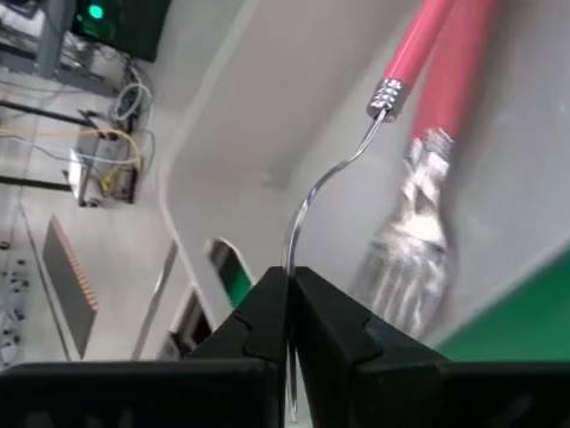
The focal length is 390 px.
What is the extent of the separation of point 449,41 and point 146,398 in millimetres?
189

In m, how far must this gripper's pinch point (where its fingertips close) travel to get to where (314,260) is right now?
0.116

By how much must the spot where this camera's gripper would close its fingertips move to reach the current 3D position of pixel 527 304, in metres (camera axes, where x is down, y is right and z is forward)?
(0.015, 0.092, 0.045)

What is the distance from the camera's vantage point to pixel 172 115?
2.110 metres

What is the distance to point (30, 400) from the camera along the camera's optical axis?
0.034 metres

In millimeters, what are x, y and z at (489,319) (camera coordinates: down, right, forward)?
(43, 84, 164)

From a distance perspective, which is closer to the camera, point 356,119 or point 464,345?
point 464,345

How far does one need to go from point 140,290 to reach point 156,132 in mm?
945

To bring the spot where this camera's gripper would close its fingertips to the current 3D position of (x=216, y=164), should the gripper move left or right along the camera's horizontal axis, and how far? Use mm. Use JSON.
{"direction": "left", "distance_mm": 38}

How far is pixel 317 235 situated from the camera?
22.5 cm

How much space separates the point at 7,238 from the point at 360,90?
5.983 metres

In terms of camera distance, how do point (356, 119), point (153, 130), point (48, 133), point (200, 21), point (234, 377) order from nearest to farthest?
point (234, 377) < point (356, 119) < point (200, 21) < point (153, 130) < point (48, 133)

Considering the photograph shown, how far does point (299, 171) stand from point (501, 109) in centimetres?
10.9

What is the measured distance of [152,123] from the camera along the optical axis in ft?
7.446

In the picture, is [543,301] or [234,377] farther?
[543,301]

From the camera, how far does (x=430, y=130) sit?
0.177 meters

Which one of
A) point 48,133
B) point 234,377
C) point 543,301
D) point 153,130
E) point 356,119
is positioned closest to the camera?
point 234,377

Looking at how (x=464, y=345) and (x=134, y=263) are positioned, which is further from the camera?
(x=134, y=263)

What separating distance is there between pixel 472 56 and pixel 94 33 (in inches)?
98.57

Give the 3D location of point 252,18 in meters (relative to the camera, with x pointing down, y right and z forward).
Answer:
(-0.089, -0.015, 0.174)

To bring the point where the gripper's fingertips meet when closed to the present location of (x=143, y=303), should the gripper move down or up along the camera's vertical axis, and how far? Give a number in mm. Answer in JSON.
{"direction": "down", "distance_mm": 505}

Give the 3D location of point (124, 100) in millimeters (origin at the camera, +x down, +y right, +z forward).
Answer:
(-776, -1102, 2550)

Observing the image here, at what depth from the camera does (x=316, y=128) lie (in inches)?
8.97

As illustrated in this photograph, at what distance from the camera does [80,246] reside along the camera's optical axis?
2995 mm

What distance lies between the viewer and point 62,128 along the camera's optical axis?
9.567ft

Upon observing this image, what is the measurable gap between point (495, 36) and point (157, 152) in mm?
2215

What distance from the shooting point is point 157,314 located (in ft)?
6.775
